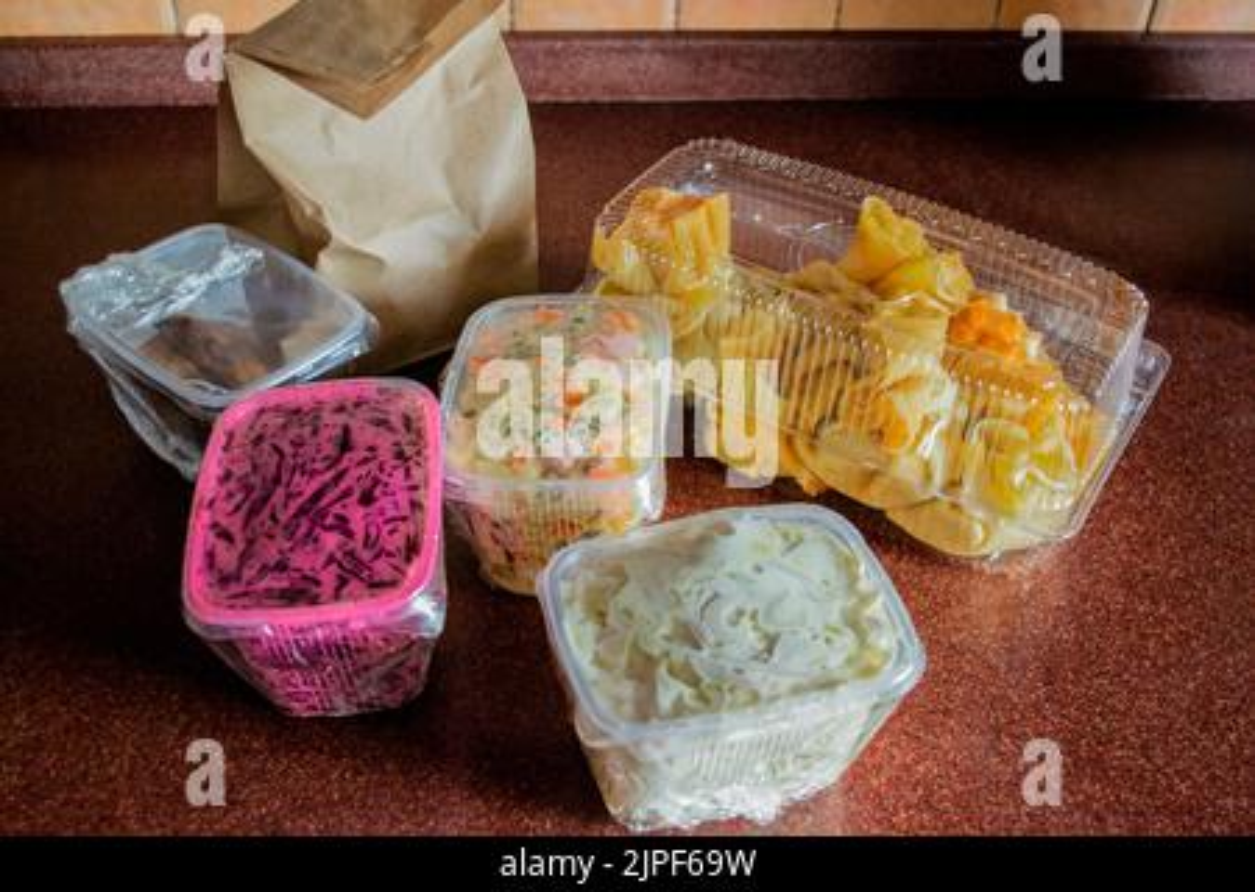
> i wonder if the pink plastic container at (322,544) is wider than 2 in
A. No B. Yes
B.
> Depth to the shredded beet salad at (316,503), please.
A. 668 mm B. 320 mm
A.
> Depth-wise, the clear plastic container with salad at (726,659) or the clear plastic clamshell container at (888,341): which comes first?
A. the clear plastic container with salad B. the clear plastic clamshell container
A.
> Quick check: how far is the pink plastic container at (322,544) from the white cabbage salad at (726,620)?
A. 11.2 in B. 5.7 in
B.
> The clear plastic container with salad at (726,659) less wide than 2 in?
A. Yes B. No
B.
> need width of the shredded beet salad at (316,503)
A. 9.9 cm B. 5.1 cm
A.
